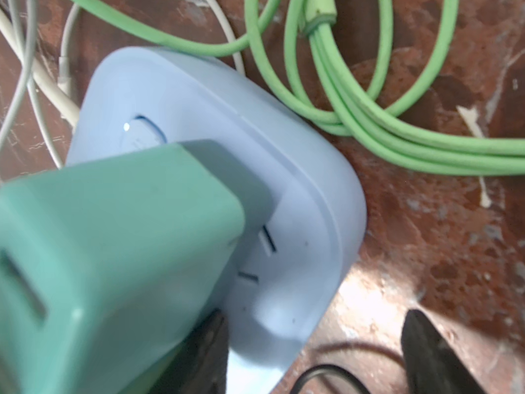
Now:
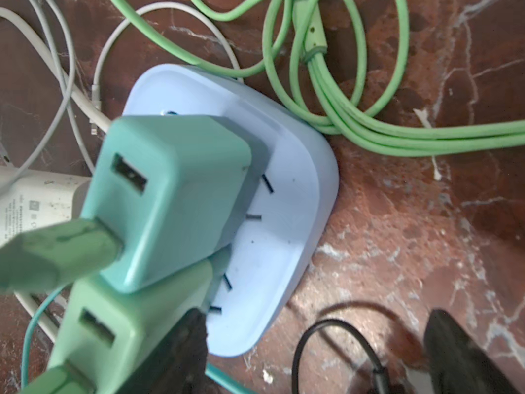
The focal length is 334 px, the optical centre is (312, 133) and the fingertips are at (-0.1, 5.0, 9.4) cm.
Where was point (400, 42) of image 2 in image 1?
[444, 9]
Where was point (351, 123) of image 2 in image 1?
[368, 124]
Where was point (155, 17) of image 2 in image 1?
out of view
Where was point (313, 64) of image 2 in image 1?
[317, 39]
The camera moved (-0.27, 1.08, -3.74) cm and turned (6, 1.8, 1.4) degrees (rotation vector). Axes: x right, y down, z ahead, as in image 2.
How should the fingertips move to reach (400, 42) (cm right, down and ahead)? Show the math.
Match in image 1: (444, 9)
Lens distortion: small
With the camera's turn undone = (444, 9) rotated by (-6, -1.8, -1.4) degrees = (425, 46)
Shift in x = 425 - 400 = 25 px
Pixels from centre = 425 - 312 = 113 px
Depth = (focal length × move right - pixels from centre × move ahead) / shift = (334 × (-0.27) - 113 × (-3.74)) / 25 = (-90.18 - (-422.62)) / 25 = 332.44 / 25 = 13.3 cm
Right of the camera ≈ 3.5 cm
Down from the camera ≈ -3.4 cm
From the fingertips = (right, down, depth) - fingertips = (3.5, -3.4, 13.3) - (-0.1, 5.0, 9.4) = (3.6, -8.4, 3.9) cm
Between the fingers? no
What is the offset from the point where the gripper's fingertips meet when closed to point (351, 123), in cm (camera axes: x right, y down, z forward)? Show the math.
Match in image 1: (368, 124)
Lens distortion: small
With the camera's turn undone = (368, 124) rotated by (-6, -1.8, -1.4) degrees = (358, 158)
Shift in y = 158 - 123 = 35 px
Pixels from centre = 158 - 133 = 25 px
Depth = (focal length × move down - pixels from centre × move ahead) / shift = (334 × 1.08 - 25 × (-3.74)) / 35 = (360.72 - (-93.5)) / 35 = 454.22 / 35 = 13.0 cm
Right of the camera = (x - centre x) × depth / focal length = (351 - 312) × 13.0 / 334 = 1.5 cm
Down from the camera = (y - centre y) × depth / focal length = (123 - 133) × 13.0 / 334 = -0.4 cm
From the fingertips = (right, down, depth) - fingertips = (1.5, -0.4, 13.0) - (-0.1, 5.0, 9.4) = (1.6, -5.4, 3.6) cm
Between the fingers? no
